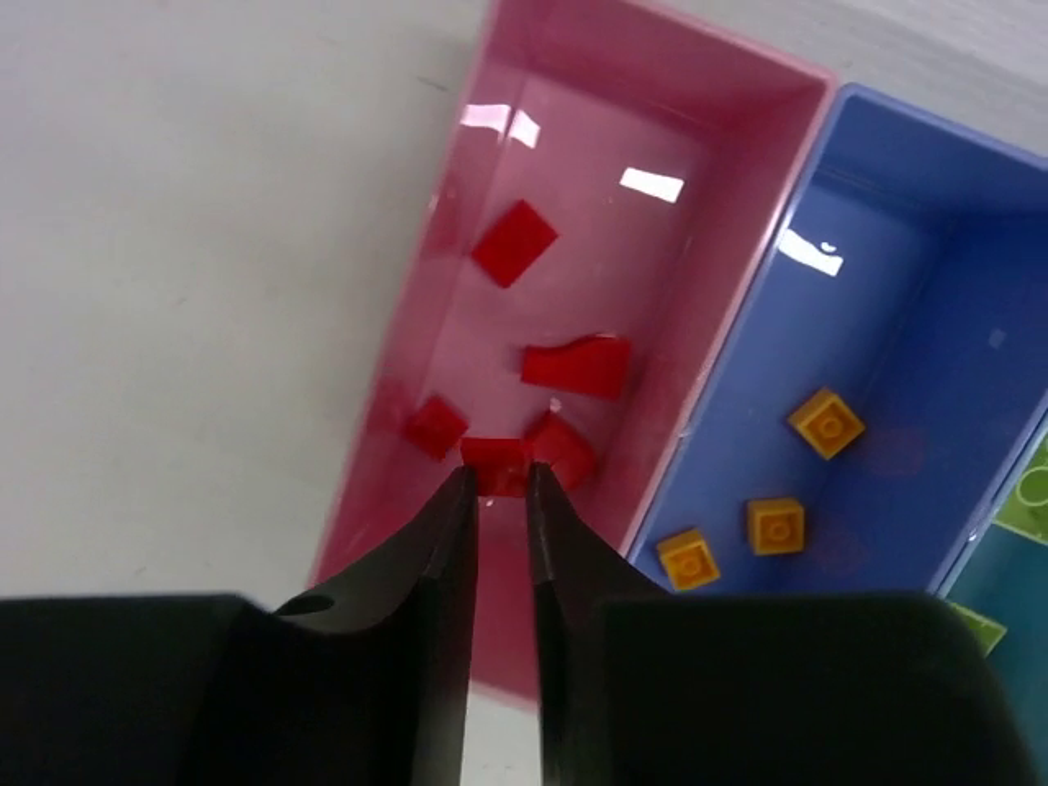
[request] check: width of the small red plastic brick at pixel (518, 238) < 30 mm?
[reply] Yes
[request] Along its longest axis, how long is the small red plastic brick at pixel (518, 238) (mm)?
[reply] 25 mm
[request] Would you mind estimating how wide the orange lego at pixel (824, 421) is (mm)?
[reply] 19 mm
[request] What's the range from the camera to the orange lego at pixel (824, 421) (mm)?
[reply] 211 mm
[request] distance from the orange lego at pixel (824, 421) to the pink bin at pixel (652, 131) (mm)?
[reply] 109 mm
